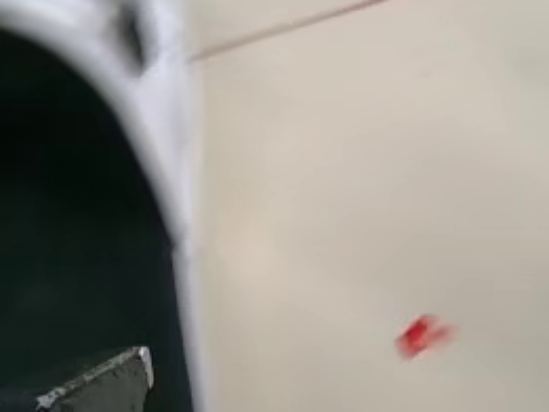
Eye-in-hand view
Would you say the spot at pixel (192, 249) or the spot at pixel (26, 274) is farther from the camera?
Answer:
The spot at pixel (192, 249).
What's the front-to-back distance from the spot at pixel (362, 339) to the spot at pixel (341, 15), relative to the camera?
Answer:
Approximately 110 millimeters.
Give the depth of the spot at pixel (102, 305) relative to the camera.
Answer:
Approximately 185 millimeters.
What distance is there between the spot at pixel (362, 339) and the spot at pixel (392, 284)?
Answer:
Approximately 20 millimeters.
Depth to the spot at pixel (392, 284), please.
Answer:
Approximately 212 millimeters.
